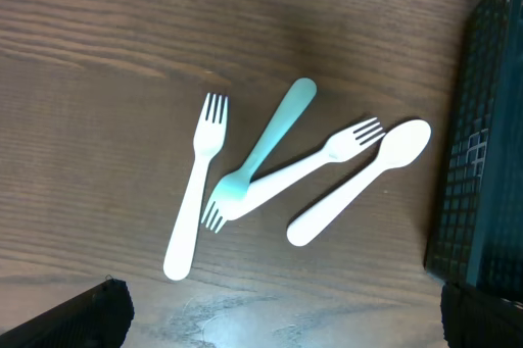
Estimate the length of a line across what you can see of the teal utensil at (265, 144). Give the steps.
True size ≈ 15.9 cm
Endpoints: (206, 222), (313, 82)
Size in the image = √((313 - 206)² + (222 - 82)²) = 176 px
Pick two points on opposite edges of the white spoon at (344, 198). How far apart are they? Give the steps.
True size ≈ 16.2 cm
Endpoints: (295, 244), (426, 123)
Size in the image = √((426 - 295)² + (244 - 123)²) = 178 px
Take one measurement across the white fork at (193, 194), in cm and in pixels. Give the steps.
True size ≈ 16.7 cm
Endpoints: (171, 279), (221, 95)
Size in the image = √((221 - 171)² + (279 - 95)²) = 191 px
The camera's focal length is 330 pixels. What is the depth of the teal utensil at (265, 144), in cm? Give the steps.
Distance from the camera = focal length × true size / size in the image = 330 × 15.9 / 176 = 29.8 cm
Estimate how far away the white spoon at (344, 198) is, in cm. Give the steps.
Distance from the camera = focal length × true size / size in the image = 330 × 16.2 / 178 = 30.0 cm
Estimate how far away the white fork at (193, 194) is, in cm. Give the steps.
Distance from the camera = focal length × true size / size in the image = 330 × 16.7 / 191 = 28.9 cm
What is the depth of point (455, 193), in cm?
27.2
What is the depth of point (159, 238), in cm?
28.5
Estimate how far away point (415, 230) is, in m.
0.30
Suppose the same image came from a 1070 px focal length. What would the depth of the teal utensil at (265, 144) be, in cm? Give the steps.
Distance from the camera = focal length × true size / size in the image = 1070 × 15.9 / 176 = 96.7 cm
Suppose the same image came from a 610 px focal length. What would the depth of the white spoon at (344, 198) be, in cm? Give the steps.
Distance from the camera = focal length × true size / size in the image = 610 × 16.2 / 178 = 55.5 cm
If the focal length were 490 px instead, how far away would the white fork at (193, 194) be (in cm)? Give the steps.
Distance from the camera = focal length × true size / size in the image = 490 × 16.7 / 191 = 42.8 cm
